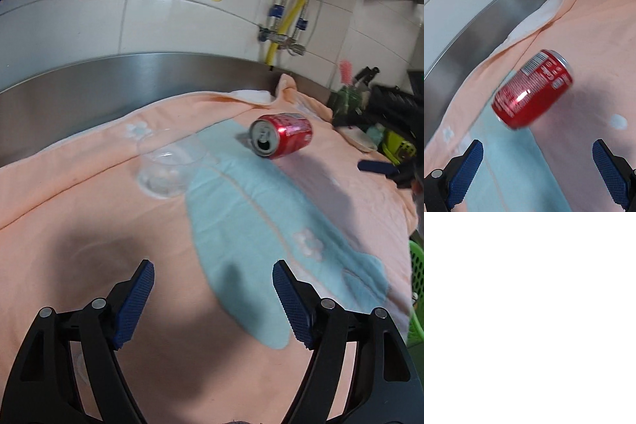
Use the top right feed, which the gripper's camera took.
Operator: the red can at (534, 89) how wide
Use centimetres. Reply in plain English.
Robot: Around 6.3 cm across.
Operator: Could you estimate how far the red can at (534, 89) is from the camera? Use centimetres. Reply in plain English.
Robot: 18.8 cm, roughly.
